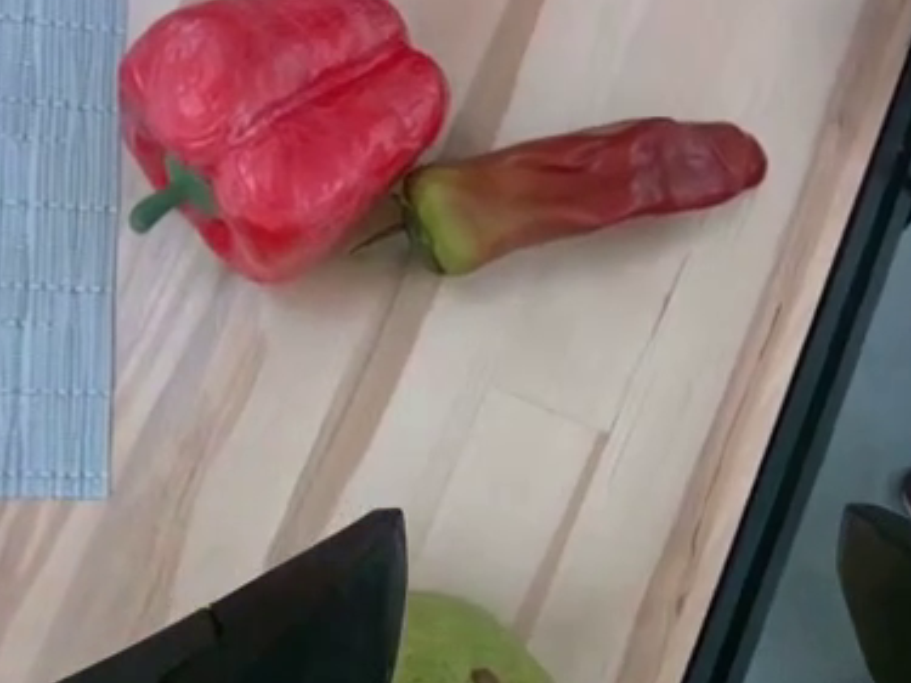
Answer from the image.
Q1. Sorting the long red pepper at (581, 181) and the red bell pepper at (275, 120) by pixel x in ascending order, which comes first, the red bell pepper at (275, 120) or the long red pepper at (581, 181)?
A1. the red bell pepper

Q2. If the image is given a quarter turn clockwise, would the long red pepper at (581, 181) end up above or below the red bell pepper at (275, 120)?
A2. below

